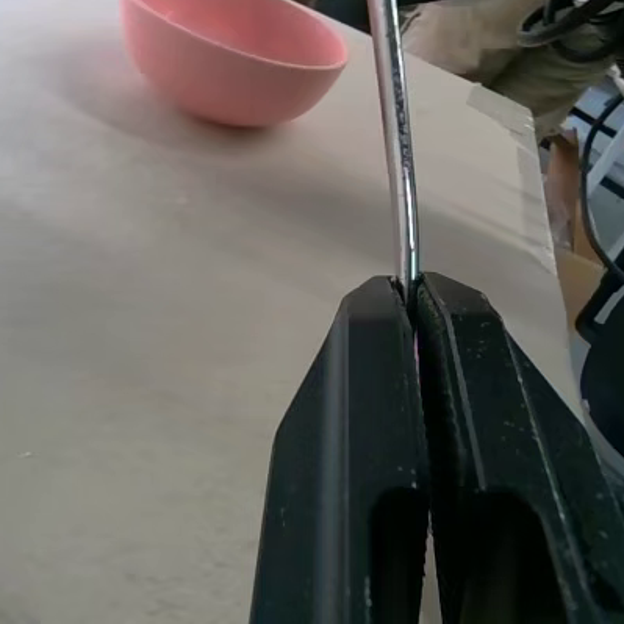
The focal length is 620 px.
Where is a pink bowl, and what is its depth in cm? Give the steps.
Position in the image: (227, 49)
Endpoints: (122, 12), (327, 88)
Size in pixels = sqrt((327 - 122)^2 + (88 - 12)^2) = 219 px
True size: about 11.0 cm
Distance = focal length * true size / size in pixels = 620 * 11.0 / 219 = 31.1 cm
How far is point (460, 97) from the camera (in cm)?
57.6
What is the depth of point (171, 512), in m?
0.162
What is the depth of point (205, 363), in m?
0.206
